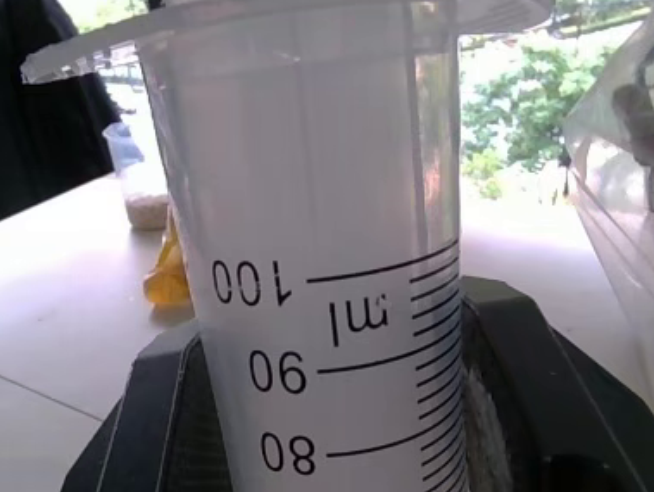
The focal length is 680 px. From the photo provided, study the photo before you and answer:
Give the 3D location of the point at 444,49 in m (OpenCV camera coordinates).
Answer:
(0.012, -0.021, 0.075)

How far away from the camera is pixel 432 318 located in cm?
7.9

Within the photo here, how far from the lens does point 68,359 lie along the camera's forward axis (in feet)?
1.48

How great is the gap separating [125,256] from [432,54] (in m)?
0.58

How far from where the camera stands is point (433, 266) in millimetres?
78

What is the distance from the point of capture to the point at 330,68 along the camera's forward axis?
0.232ft

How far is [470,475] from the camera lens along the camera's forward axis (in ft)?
0.29

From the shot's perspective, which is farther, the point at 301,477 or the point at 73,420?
the point at 73,420

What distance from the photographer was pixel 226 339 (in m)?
0.08

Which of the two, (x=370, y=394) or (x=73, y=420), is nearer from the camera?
(x=370, y=394)

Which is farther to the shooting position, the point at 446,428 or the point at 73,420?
the point at 73,420

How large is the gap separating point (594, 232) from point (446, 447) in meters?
0.27

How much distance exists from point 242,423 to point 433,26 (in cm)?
4.9

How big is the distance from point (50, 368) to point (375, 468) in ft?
1.35

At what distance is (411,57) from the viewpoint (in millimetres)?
73

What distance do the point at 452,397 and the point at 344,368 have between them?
0.02 m

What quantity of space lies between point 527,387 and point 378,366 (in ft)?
0.05

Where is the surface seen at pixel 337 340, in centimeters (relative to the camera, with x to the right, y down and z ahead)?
(0.1, 1.0, 7.5)

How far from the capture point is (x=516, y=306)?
0.271ft

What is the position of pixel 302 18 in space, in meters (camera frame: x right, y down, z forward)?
(-0.002, -0.022, 0.069)

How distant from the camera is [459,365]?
0.283ft
